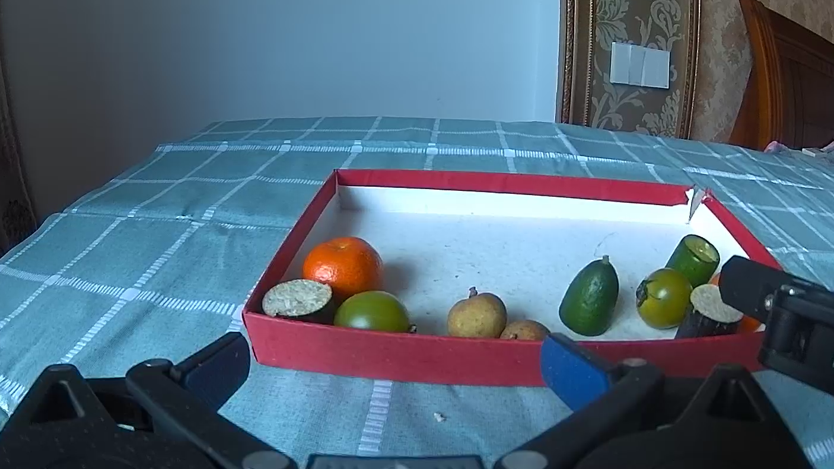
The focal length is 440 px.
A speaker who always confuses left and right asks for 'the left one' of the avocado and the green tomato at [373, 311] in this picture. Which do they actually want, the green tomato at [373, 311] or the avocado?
the avocado
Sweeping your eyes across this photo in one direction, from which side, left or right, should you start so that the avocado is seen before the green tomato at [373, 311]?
right
